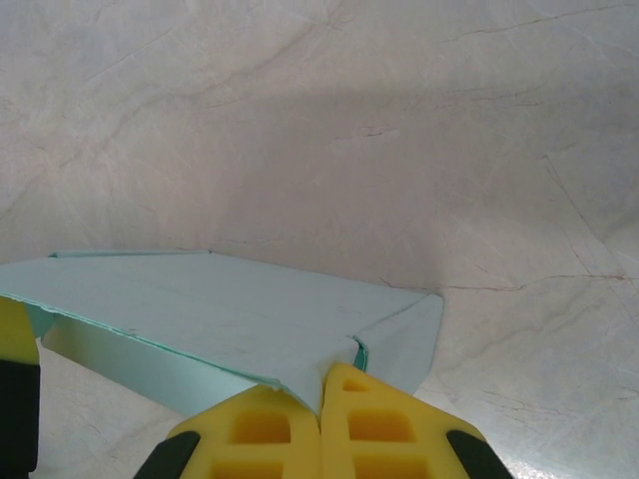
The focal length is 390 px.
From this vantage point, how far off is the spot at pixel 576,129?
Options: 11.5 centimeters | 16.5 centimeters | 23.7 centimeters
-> 16.5 centimeters
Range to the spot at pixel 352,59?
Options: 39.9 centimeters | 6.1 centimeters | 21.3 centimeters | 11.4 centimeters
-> 21.3 centimeters
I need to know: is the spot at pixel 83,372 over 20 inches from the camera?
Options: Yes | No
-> No
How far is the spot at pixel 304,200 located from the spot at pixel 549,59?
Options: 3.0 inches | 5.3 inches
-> 5.3 inches
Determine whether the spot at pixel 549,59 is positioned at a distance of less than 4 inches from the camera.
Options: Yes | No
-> No
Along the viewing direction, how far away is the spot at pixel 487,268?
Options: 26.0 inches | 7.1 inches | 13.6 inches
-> 7.1 inches
